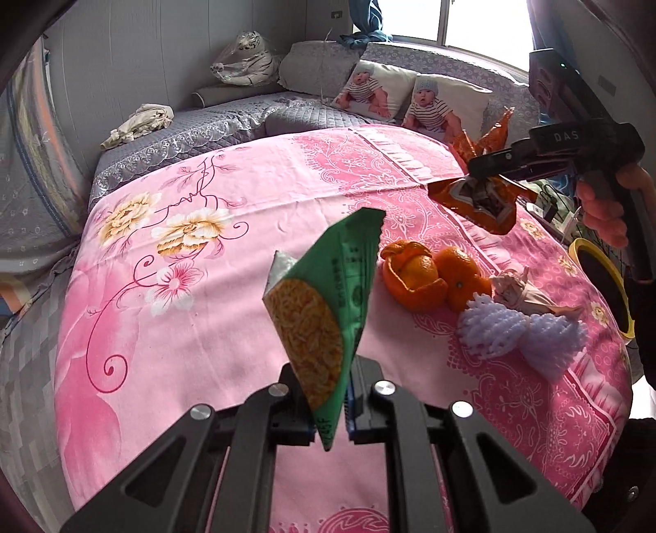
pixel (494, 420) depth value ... 5.5 inches
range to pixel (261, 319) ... 7.7 inches
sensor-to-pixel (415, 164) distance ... 14.6 inches
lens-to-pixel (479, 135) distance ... 33.8 inches
